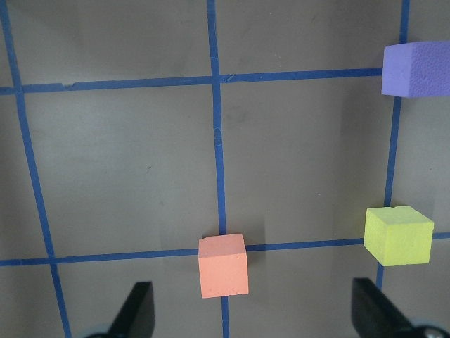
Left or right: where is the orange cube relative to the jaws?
With respect to the fingers, the orange cube is located on the left.
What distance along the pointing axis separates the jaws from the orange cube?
Ignoring sideways offset, the orange cube is ahead of the fingertips along the tool axis by 9.6 in.
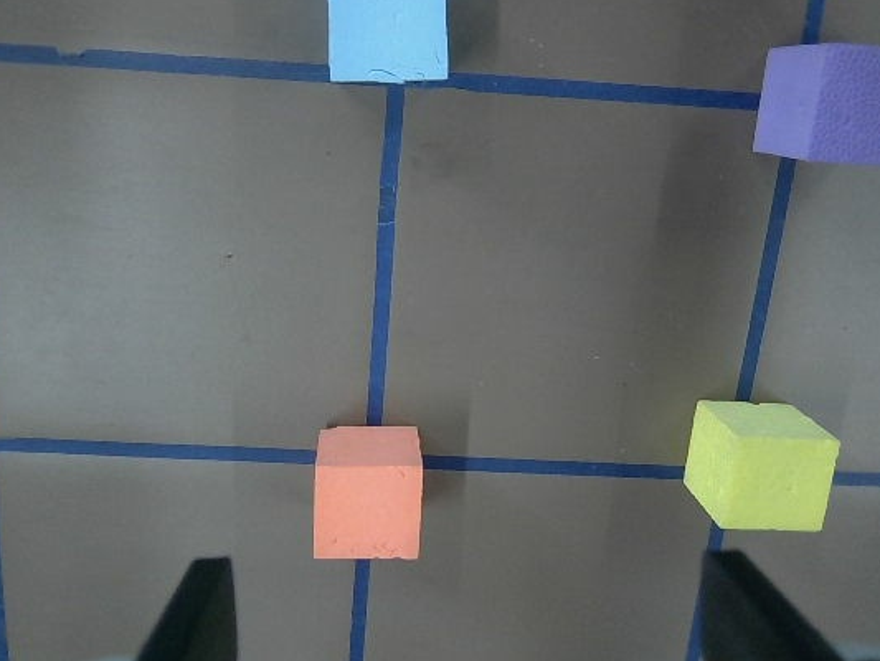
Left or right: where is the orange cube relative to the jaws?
With respect to the fingers, the orange cube is located on the left.
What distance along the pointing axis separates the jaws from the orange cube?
Ignoring sideways offset, the orange cube is ahead of the fingertips along the tool axis by 10.4 in.
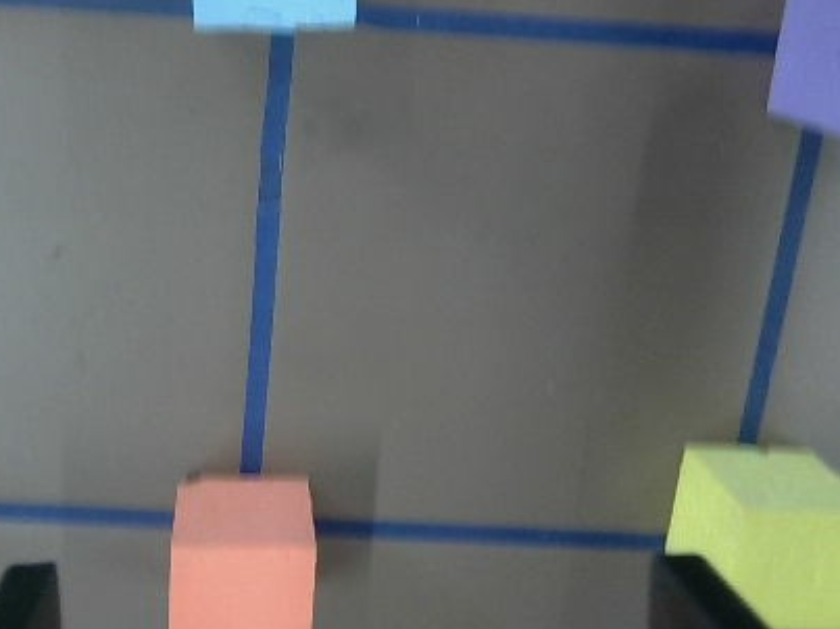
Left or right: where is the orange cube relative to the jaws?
With respect to the fingers, the orange cube is located on the left.
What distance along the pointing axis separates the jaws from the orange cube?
Ignoring sideways offset, the orange cube is ahead of the fingertips along the tool axis by 9.4 in.
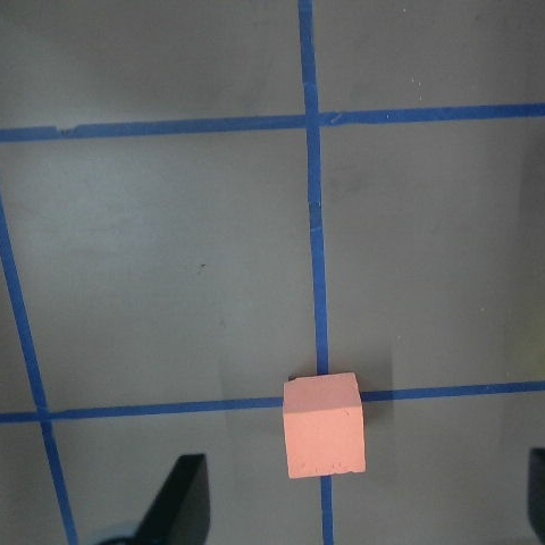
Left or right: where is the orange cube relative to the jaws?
With respect to the fingers, the orange cube is located on the left.
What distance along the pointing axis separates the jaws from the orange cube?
Ignoring sideways offset, the orange cube is ahead of the fingertips along the tool axis by 9.5 in.
